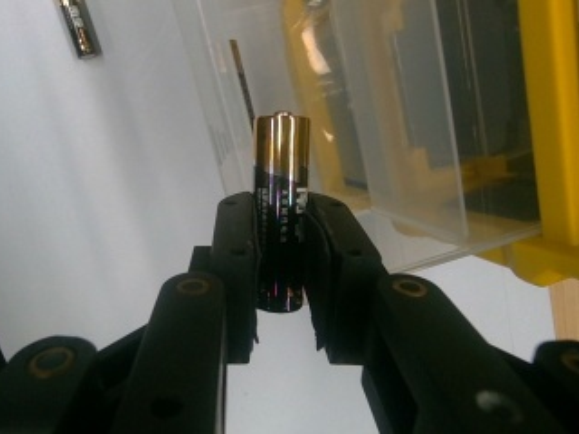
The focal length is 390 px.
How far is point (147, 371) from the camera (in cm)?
5.4
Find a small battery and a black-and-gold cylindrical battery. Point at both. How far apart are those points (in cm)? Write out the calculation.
Small battery: at (85, 47), depth ≈ 27.1 cm
Black-and-gold cylindrical battery: at (281, 131), depth ≈ 9.8 cm
Difference across the image ≈ 15.4 cm
Depth difference = 27.1 − 9.8 = 17.3 cm
Straight-line distance = √(difference across the image² + depth difference²) = √(15.4² + 17.3²) = 23.2 cm
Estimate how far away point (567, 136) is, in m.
0.121
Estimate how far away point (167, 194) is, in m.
0.313
